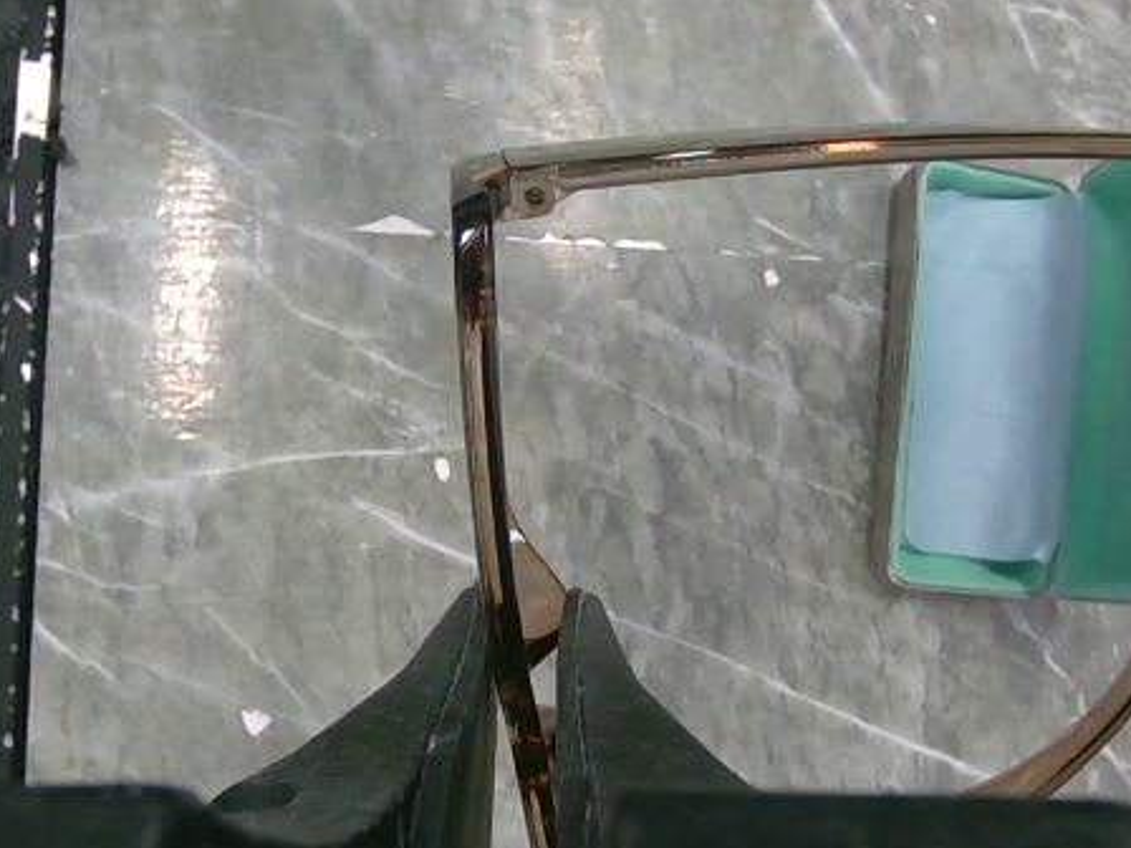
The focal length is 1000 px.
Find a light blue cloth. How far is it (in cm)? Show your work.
Pixel: (995, 324)
Edge pixels: (981, 558), (1006, 200)
Size in the image = √((1006 − 981)² + (558 − 200)²) = 359 px
True size ≈ 13.8 cm
Depth = focal length × true size ÷ size in the image = 1000 × 13.8 ÷ 359 = 38.4 cm
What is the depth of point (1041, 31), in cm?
39.9
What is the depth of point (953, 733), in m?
0.37
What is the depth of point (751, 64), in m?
0.38
